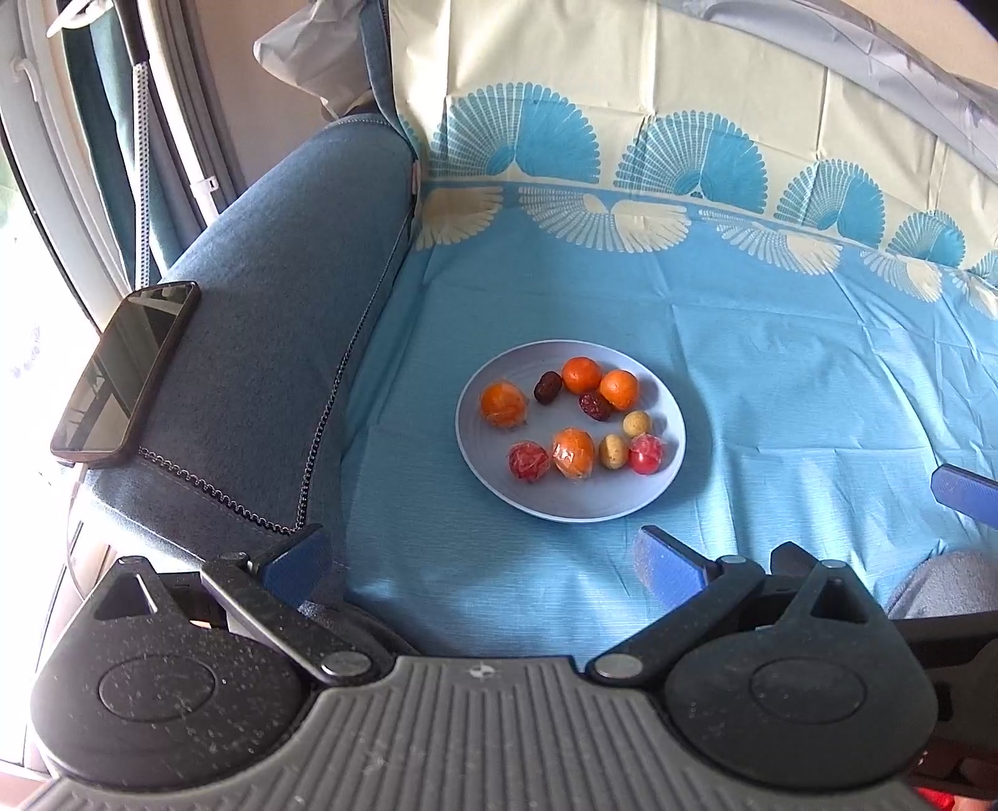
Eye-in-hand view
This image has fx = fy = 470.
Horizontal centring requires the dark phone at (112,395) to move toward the right.
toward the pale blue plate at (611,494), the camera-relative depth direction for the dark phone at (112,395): farther
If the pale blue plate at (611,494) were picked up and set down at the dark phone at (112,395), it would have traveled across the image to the left.
